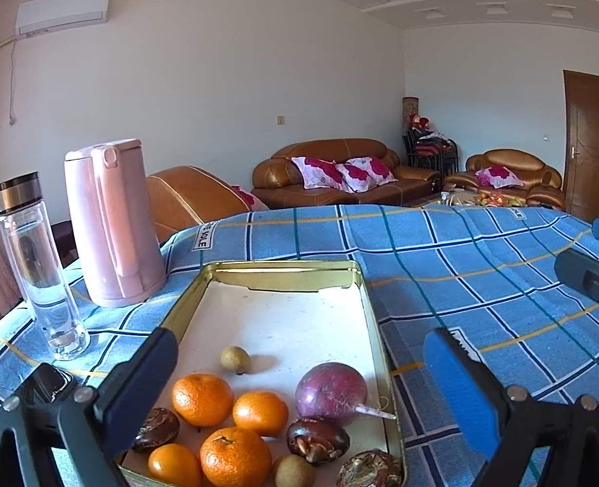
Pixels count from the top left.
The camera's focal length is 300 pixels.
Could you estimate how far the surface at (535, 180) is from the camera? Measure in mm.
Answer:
2681 mm.
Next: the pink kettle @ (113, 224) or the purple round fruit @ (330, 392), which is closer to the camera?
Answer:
The purple round fruit.
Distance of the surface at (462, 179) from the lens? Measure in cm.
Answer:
306.1 cm.
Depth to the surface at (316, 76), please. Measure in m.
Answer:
3.012 m.
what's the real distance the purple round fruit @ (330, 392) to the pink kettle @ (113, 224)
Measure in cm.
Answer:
28.8 cm.
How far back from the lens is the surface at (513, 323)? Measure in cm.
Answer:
28.0 cm.
